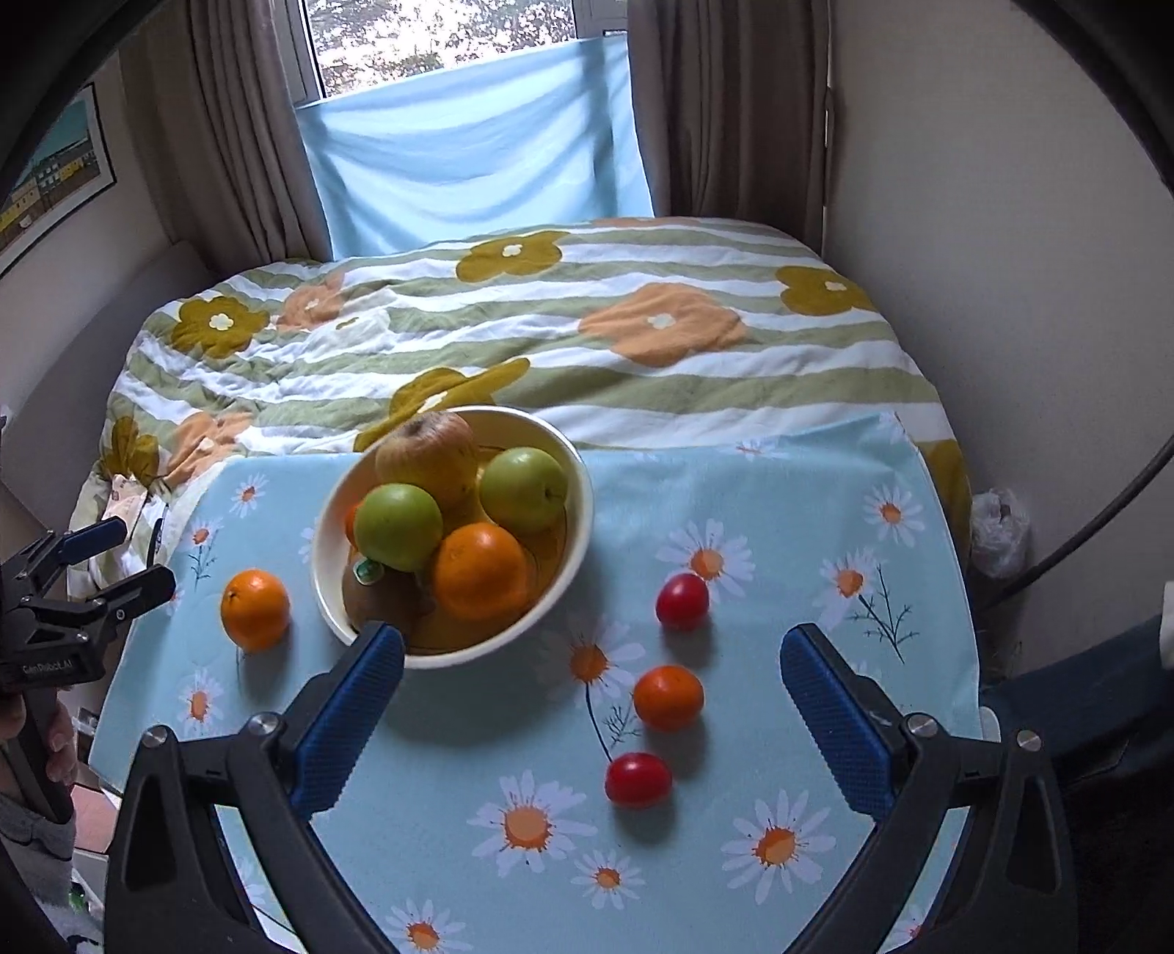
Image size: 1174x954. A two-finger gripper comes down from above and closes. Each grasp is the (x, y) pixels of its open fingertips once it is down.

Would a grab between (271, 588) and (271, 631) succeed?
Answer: No

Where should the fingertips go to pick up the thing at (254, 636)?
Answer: [[246, 661], [269, 569]]

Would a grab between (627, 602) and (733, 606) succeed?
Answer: Yes

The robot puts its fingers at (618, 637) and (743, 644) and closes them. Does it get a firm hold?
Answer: No

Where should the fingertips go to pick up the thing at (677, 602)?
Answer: [[639, 598], [723, 615]]

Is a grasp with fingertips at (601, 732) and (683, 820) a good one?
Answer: Yes

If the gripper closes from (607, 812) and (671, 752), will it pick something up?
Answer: Yes

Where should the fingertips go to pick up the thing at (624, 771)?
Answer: [[613, 739], [664, 820]]

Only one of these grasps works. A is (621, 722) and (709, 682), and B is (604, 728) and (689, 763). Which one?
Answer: A

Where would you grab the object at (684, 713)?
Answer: [[617, 686], [717, 718]]

